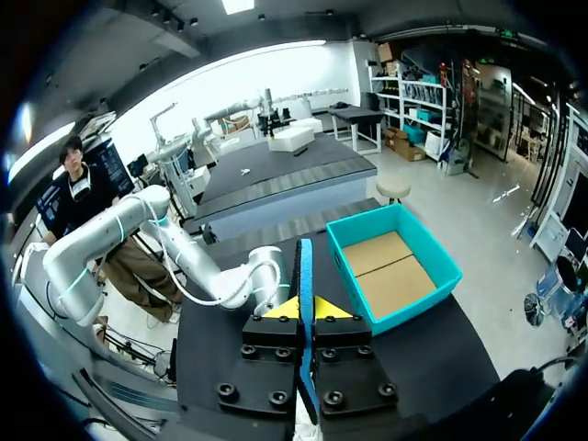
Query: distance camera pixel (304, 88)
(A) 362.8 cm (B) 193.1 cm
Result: A
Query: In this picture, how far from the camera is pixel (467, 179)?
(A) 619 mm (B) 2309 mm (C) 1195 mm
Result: B
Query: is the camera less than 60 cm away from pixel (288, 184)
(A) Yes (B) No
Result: B
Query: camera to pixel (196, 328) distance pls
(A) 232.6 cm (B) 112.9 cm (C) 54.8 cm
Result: C
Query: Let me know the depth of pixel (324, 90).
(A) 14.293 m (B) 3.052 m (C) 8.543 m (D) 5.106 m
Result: B
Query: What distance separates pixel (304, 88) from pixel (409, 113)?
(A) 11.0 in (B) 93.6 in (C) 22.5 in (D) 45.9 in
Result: B
